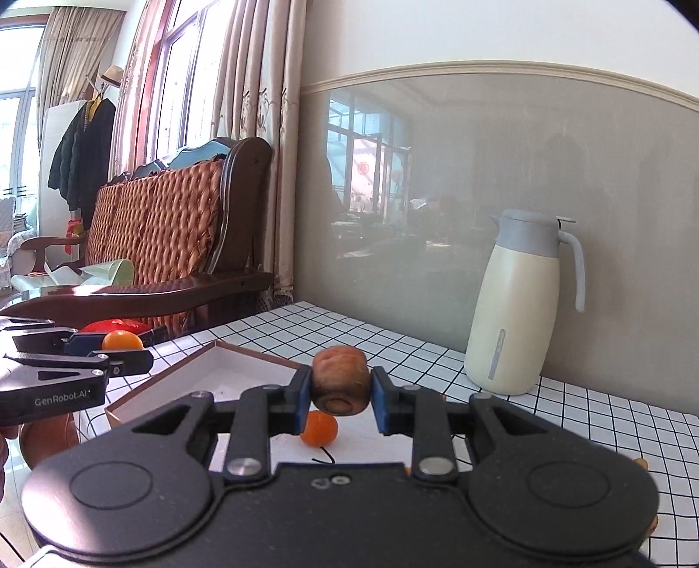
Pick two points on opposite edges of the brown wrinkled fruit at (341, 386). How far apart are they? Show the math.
Real size: about 3.1 cm
Edge pixels: (341, 345), (342, 416)
Apparent size = sqrt((342 - 341)^2 + (416 - 345)^2) = 71 px
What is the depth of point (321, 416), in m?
0.33
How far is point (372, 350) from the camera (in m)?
0.57
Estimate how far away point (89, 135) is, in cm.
156.2
